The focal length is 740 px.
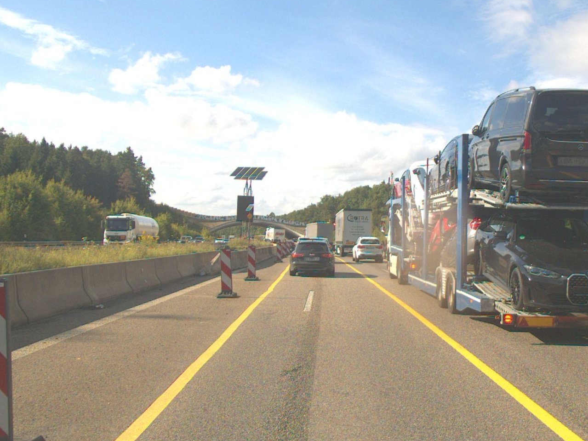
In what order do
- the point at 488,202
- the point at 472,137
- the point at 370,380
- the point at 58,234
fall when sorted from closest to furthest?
the point at 370,380
the point at 488,202
the point at 472,137
the point at 58,234

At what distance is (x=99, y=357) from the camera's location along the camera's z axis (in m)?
9.59

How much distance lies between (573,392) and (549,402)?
2.28ft

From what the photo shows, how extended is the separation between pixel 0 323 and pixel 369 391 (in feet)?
12.2

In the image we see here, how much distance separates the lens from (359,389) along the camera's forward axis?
758cm

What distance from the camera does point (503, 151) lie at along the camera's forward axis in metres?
13.9

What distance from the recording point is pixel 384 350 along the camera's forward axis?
1032 centimetres

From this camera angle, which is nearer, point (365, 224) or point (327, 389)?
point (327, 389)

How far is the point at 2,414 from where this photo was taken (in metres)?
5.17

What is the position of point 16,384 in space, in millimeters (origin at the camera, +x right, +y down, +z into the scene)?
(-1898, 1071, 5211)

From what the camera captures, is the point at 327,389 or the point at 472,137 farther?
the point at 472,137

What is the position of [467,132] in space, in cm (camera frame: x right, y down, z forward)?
(333, -161, 1405)

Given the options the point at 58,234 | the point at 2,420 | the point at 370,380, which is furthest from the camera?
the point at 58,234

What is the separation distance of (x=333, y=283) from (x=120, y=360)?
1698cm

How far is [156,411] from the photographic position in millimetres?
6611

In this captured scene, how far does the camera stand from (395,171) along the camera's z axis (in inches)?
1092

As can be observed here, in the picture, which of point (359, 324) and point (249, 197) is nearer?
point (359, 324)

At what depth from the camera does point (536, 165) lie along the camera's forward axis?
36.0 feet

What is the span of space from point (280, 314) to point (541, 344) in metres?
5.74

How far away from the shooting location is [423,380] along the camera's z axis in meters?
8.10

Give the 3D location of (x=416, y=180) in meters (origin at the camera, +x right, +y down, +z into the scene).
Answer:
(4.07, -1.28, 24.48)

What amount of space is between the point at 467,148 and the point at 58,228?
67392mm

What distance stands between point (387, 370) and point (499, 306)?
13.3 feet
